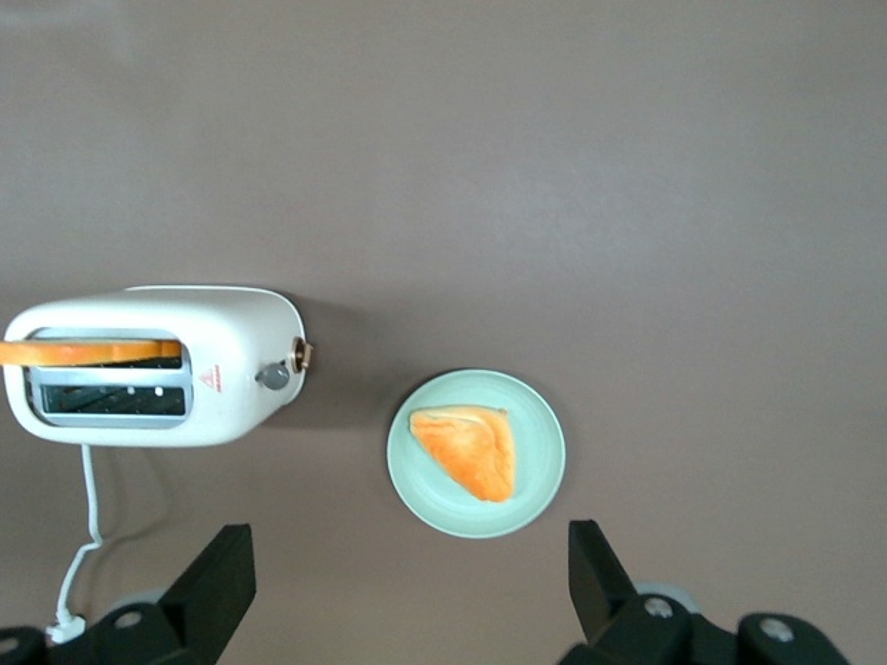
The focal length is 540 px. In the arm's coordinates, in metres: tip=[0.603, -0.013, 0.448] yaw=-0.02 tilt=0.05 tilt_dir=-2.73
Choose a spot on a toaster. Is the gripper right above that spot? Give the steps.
Toaster: pixel (239, 367)
Spot straight below the gripper: (462, 320)
Offset right in the picture ~ -0.187 m
Offset up in the picture ~ -0.018 m
Picture right, in the arm's axes = (cos(yaw), sin(yaw)) = (cos(-0.02), sin(-0.02)) = (1.000, -0.020)
Picture up, in the arm's axes = (-sin(yaw), cos(yaw)) = (0.020, 1.000)
Move = offset right * picture right + offset up * picture up = -0.187 * (1.000, -0.020) + (-0.018) * (0.020, 1.000) = (-0.187, -0.014) m
Target = tip + move = (0.603, -0.013) + (-0.187, -0.014) = (0.416, -0.027) m
Distance to move = sqrt((-0.187)**2 + (-0.014)**2) = 0.188 m
Lined up (within 0.02 m)? 0.188 >= 0.02, so no
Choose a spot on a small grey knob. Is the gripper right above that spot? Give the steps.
Small grey knob: pixel (272, 377)
Spot straight below the gripper: (462, 320)
Offset right in the picture ~ -0.162 m
Offset up in the picture ~ -0.029 m
Picture right, in the arm's axes = (cos(yaw), sin(yaw)) = (cos(-0.02), sin(-0.02)) = (1.000, -0.020)
Picture up, in the arm's axes = (-sin(yaw), cos(yaw)) = (0.020, 1.000)
Move = offset right * picture right + offset up * picture up = -0.162 * (1.000, -0.020) + (-0.029) * (0.020, 1.000) = (-0.163, -0.026) m
Target = tip + move = (0.603, -0.013) + (-0.163, -0.026) = (0.440, -0.039) m
Distance to move = sqrt((-0.163)**2 + (-0.026)**2) = 0.165 m
Lined up (within 0.02 m)? 0.165 >= 0.02, so no
